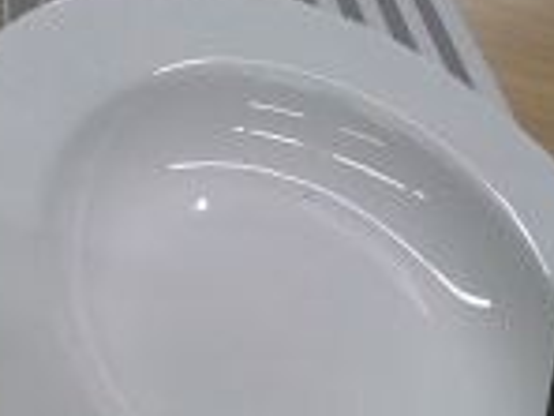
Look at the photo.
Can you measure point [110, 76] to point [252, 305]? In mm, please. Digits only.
71
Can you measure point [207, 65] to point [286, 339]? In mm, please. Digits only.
80
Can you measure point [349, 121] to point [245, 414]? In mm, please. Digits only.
102
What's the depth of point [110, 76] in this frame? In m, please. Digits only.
0.211
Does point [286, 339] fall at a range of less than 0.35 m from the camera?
yes
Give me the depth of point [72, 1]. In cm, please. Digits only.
21.3
